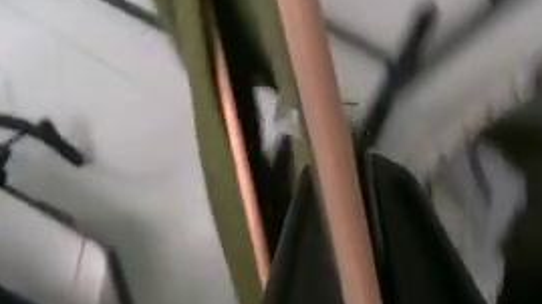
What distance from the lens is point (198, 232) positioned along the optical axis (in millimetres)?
1085

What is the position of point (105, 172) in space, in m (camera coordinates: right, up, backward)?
(-0.270, -0.034, -1.085)

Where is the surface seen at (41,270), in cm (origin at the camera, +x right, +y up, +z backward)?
(-28.1, -14.6, -80.4)

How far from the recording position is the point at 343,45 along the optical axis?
3.765 ft

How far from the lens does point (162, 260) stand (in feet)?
3.515

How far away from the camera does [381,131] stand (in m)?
1.118

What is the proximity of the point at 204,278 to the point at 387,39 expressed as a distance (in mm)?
524

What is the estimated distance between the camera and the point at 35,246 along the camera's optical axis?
810 millimetres

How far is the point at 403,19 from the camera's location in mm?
1173

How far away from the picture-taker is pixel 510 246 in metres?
1.090

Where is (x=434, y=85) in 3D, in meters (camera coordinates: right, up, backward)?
(0.293, 0.118, -1.165)

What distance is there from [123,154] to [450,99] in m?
0.575

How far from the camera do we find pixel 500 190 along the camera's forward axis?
110.3 cm

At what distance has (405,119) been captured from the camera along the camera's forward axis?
3.764ft
